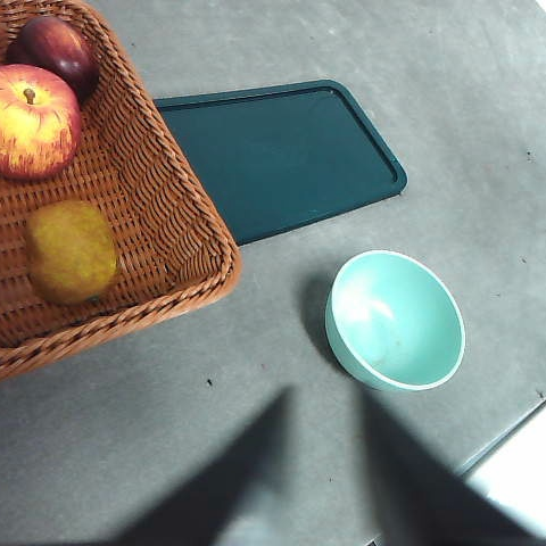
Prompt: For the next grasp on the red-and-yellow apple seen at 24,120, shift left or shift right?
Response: Left.

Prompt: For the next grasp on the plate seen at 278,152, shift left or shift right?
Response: Left.

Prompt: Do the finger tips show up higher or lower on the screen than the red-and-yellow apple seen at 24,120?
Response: In the photo, the finger tips appear lower than the red-and-yellow apple seen at 24,120.

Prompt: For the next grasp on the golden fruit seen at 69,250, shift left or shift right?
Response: Left.

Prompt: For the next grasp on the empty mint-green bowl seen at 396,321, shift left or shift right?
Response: Right.

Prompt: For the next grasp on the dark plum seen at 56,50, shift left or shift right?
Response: Left.

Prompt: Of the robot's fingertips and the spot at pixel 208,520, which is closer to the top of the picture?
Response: The robot's fingertips are nearer the top of the picture than the spot at pixel 208,520.

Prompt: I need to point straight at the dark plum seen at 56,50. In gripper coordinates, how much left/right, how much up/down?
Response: The alignment correction needed for the dark plum seen at 56,50 in the tool frame is 0.198 m to the left and 0.091 m up.

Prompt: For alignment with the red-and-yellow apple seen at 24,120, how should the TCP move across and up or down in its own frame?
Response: In the gripper's own frame, pointing the fingers straight at the red-and-yellow apple seen at 24,120 calls for a shift of 0.195 m to the left and 0.047 m up.

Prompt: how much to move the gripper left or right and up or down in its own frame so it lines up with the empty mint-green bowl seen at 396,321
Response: You'd move 0.062 m to the right and 0.133 m down.

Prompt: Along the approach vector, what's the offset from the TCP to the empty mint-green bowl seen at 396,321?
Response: Still 0.317 m.

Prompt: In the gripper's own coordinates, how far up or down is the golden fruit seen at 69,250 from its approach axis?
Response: For the arm to point straight at the golden fruit seen at 69,250, its up/down shift in the gripper's frame is 0.029 m down.

